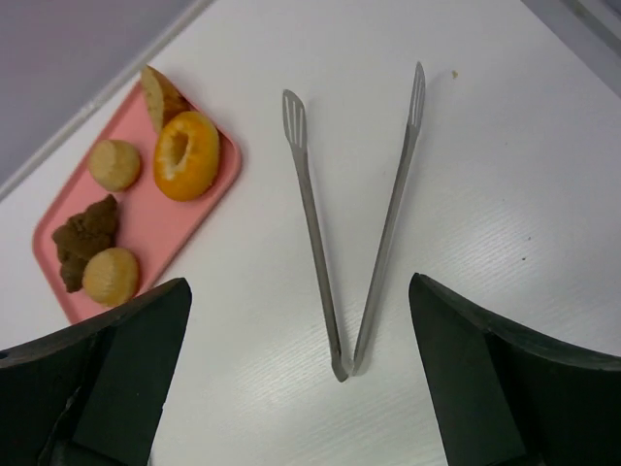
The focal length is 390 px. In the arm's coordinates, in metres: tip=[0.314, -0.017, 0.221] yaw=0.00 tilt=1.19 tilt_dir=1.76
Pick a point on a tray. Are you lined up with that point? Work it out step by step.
Tray: at (156, 225)
Going straight down, the gripper lands at: (409, 314)
Offset right in the image ~ -0.282 m
Offset up in the image ~ 0.113 m
Image right, in the arm's axes = (cos(yaw), sin(yaw)) = (cos(0.00), sin(0.00)) = (1.000, 0.000)
Image up, in the arm's axes = (-sin(yaw), cos(yaw)) = (0.000, 1.000)
Move = offset right * image right + offset up * image up = -0.282 * (1.000, 0.000) + 0.113 * (0.000, 1.000) = (-0.282, 0.113) m
Target = tip + move = (0.314, -0.017) + (-0.282, 0.113) = (0.032, 0.096) m
Length of the move = sqrt((-0.282)**2 + 0.113**2) = 0.304 m
Lined up (within 0.02 m)? 0.304 >= 0.02, so no
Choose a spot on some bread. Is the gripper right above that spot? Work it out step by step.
Bread: at (165, 101)
Going straight down, the gripper lands at: (409, 314)
Offset right in the image ~ -0.244 m
Offset up in the image ~ 0.246 m
Image right, in the arm's axes = (cos(yaw), sin(yaw)) = (cos(0.00), sin(0.00)) = (1.000, 0.000)
Image up, in the arm's axes = (-sin(yaw), cos(yaw)) = (0.000, 1.000)
Move = offset right * image right + offset up * image up = -0.244 * (1.000, 0.000) + 0.246 * (0.000, 1.000) = (-0.244, 0.246) m
Target = tip + move = (0.314, -0.017) + (-0.244, 0.246) = (0.070, 0.229) m
Length of the move = sqrt((-0.244)**2 + 0.246**2) = 0.346 m
Lined up (within 0.02 m)? 0.346 >= 0.02, so no
